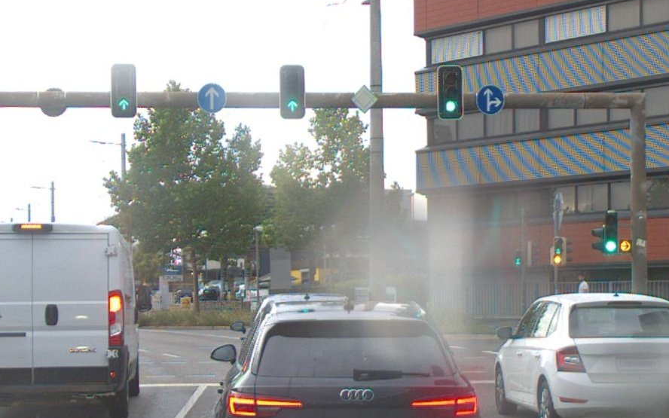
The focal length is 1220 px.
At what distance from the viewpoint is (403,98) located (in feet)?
83.5

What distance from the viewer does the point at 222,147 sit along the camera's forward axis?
57967 mm

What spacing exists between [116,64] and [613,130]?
3594 cm

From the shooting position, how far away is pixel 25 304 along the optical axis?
13615 mm

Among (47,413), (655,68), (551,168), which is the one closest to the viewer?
(47,413)

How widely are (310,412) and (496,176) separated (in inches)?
2143

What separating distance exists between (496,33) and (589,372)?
5142 cm

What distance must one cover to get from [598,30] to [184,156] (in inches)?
794

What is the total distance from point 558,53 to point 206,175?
17.7m

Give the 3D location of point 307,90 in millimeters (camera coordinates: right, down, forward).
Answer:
(-562, -2316, 25075)

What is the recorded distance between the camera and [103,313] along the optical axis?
13.7m

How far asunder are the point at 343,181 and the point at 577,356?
119ft

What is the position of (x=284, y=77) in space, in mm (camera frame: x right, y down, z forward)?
(-1027, -2558, 25054)

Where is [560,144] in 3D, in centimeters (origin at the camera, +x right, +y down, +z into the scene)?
(1081, -294, 5842)

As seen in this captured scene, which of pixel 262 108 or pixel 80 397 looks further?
pixel 262 108

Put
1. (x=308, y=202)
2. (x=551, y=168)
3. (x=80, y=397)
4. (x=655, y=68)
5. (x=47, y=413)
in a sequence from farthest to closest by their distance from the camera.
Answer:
(x=551, y=168) > (x=655, y=68) > (x=308, y=202) > (x=47, y=413) > (x=80, y=397)

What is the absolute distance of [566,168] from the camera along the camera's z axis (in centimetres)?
5797

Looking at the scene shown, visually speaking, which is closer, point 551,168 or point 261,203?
point 261,203

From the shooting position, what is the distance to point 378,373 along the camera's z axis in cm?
725

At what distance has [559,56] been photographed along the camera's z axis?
192ft

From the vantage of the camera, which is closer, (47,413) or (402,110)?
(47,413)

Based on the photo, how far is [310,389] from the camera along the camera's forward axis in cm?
727

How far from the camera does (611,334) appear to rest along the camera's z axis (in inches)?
476
